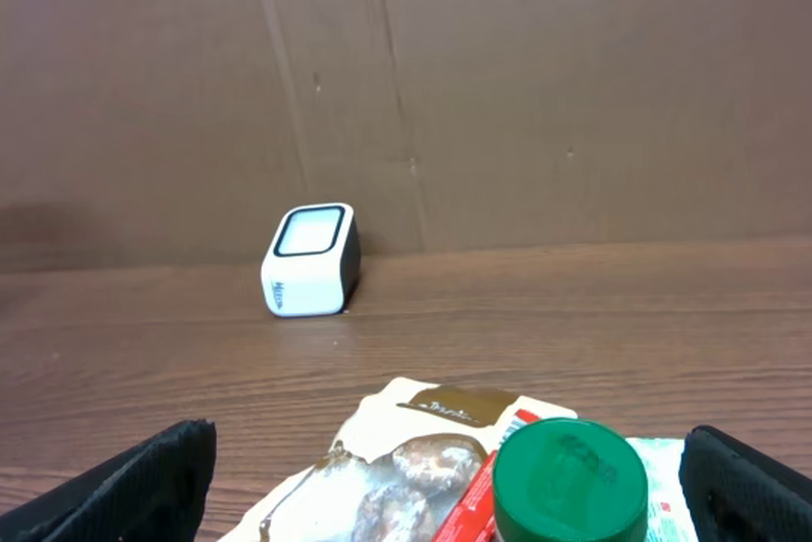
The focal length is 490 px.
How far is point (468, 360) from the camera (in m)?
0.426
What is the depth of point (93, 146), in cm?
68.6
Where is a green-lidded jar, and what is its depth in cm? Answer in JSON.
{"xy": [569, 468], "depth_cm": 20.9}
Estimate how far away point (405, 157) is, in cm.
61.1
